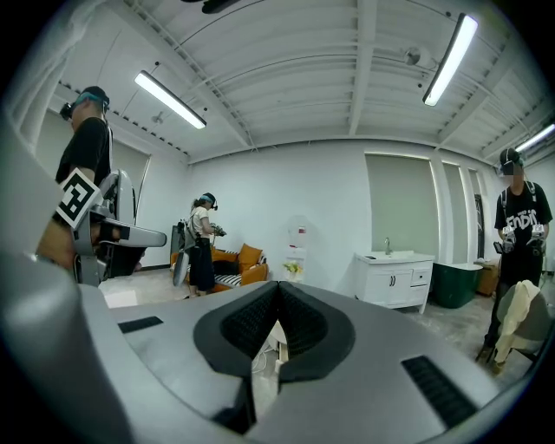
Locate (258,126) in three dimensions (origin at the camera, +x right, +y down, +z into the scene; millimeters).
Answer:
(-355, -1646, 2090)

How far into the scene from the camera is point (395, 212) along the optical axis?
1.729m

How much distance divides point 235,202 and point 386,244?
2.772 metres

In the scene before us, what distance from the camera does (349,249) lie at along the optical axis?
5.950 ft

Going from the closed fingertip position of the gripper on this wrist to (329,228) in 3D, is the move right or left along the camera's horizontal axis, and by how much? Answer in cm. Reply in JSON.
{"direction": "right", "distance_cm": 79.8}

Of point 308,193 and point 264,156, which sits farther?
point 264,156

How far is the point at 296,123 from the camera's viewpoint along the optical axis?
1988mm

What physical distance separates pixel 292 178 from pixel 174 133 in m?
2.680

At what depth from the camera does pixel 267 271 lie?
6.783ft

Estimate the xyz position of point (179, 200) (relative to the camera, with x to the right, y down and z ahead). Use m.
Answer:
(-2.547, -0.425, 2.898)

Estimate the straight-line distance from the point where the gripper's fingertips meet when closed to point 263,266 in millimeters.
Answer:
2012

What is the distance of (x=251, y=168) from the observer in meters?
2.525

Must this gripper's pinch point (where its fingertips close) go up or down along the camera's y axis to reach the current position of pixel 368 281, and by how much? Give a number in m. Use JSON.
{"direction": "down", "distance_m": 0.699}

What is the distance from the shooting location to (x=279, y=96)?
147.4 cm

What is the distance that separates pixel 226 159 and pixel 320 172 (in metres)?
2.090

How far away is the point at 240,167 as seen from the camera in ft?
8.559

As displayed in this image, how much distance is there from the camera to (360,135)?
70.39 inches

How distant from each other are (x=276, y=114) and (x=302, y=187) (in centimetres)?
129.6

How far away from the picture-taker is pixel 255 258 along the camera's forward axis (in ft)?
6.774

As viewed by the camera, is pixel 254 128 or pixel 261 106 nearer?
pixel 261 106

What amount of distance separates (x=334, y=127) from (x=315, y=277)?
255.2 cm

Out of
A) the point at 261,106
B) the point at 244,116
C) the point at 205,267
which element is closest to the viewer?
the point at 205,267

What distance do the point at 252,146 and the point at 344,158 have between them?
5.654 ft

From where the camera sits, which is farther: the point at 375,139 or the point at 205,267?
the point at 375,139

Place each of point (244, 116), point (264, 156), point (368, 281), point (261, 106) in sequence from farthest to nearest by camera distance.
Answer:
point (264, 156), point (244, 116), point (261, 106), point (368, 281)

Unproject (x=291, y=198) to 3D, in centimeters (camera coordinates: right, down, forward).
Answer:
(22.3, -32.3, 219.2)

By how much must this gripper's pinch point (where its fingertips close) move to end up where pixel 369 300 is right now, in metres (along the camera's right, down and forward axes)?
(1.101, 0.945, 1.131)
